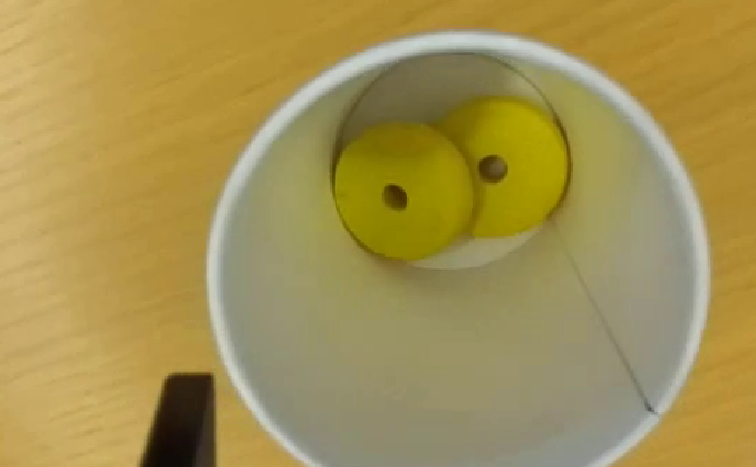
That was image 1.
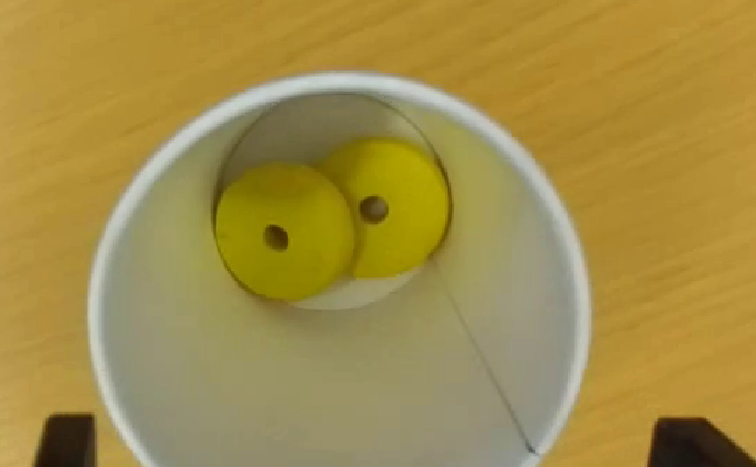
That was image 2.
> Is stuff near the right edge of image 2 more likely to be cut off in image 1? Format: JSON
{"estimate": "yes"}
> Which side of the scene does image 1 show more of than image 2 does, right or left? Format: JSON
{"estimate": "left"}
